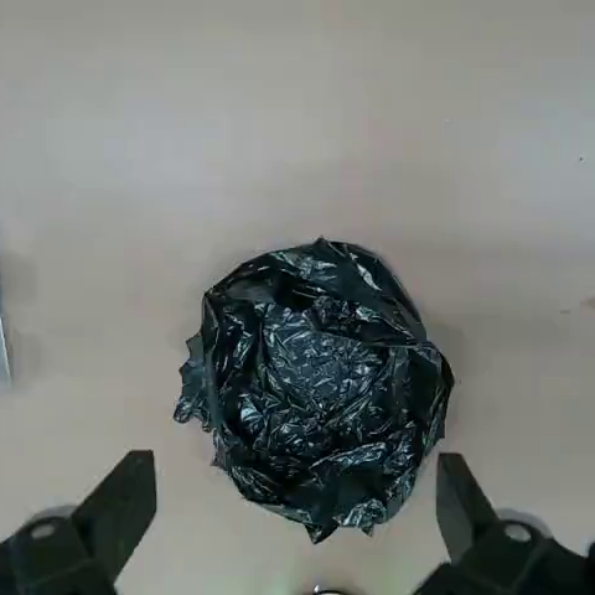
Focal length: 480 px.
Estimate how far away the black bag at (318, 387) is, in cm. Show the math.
Real span ≈ 36.1 cm
Edge pixels: (225, 278), (409, 492)
Span in pixels = √((409 - 225)² + (492 - 278)²) = 282 px
Depth = focal length · real span / span in pixels = 480 · 36.1 / 282 = 61.4 cm
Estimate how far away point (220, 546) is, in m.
0.71
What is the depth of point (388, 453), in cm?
63.6
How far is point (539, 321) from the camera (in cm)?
63.3
